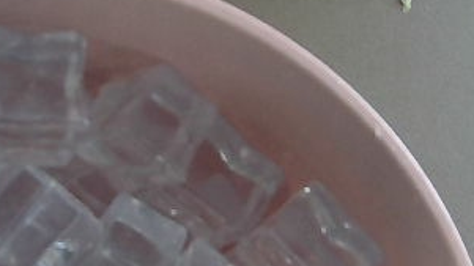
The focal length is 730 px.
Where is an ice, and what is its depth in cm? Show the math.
Pixel: (32, 120)
Endpoints: (29, 163), (35, 33)
Apparent size = sqrt((35 - 29)^2 + (163 - 33)^2) = 130 px
Physical size: about 2.9 cm
Depth = focal length * physical size / apparent size = 730 * 2.9 / 130 = 16.3 cm
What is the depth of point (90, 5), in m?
0.138
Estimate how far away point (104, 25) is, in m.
0.149
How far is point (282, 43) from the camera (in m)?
0.138
